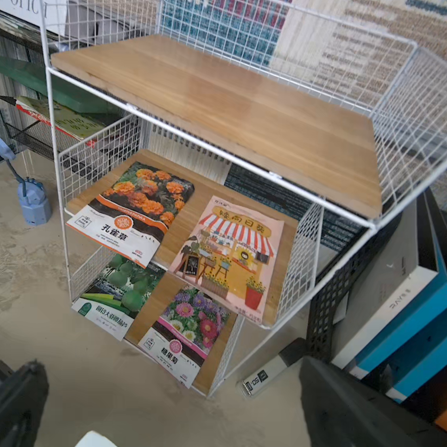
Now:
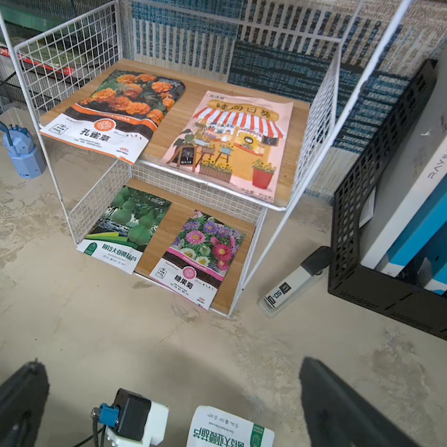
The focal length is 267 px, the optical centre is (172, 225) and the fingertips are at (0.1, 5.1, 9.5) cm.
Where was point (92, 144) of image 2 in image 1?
[111, 242]
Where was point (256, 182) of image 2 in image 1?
[248, 301]
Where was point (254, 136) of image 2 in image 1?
[249, 251]
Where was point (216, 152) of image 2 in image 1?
[217, 265]
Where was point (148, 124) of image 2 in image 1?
[161, 227]
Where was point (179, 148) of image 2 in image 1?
[186, 257]
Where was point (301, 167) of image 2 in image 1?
[286, 294]
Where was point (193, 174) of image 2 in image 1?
[195, 285]
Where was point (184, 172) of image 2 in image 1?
[188, 281]
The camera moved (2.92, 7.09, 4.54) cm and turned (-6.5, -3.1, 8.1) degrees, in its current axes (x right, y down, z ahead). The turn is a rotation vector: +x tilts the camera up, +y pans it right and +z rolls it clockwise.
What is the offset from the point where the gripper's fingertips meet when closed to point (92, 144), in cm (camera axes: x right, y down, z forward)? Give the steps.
In image 1: (111, 242)
Lens distortion: small, but non-square pixels can throw off triangulation
Estimated depth ≈ 28.0 cm
Right of the camera ≈ -8.3 cm
Down from the camera ≈ -7.9 cm
Offset = (right, down, depth) − fingertips = (-8.3, -7.9, 28.0) − (0.1, 5.1, 9.5) = (-8.4, -13.0, 18.5) cm
Would the fingertips close on that exact spot? no
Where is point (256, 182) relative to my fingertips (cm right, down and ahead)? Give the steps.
In image 1: (248, 301)
Lens distortion: small, but non-square pixels can throw off triangulation
Estimated depth ≈ 25.7 cm
Right of the camera ≈ 8.1 cm
Down from the camera ≈ -3.9 cm
Offset = (right, down, depth) − fingertips = (8.1, -3.9, 25.7) − (0.1, 5.1, 9.5) = (8.0, -9.0, 16.2) cm
Would the fingertips close on that exact spot? no
